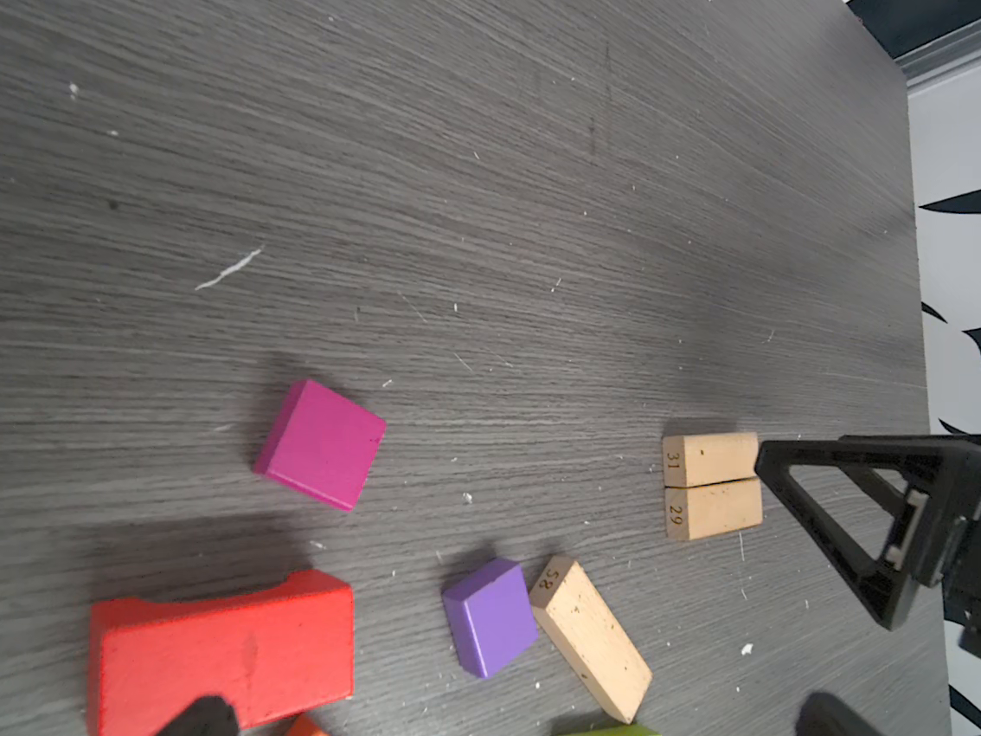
Drawing a vertical line through the purple cube at <490, 615>, how many of the red block at <259, 651> and the purple cube at <490, 615> lie strictly to its left in the picture: none or one? one
With 12 o'clock as straight ahead, which is closer to the direction of the magenta cube at <323, 438> for a viewer at the camera looking where it looks: 3 o'clock or 9 o'clock? 9 o'clock
Suppose the purple cube at <490, 615> is centered in the frame; which way should the camera turn to center the red block at <259, 651> instead, left or right? left
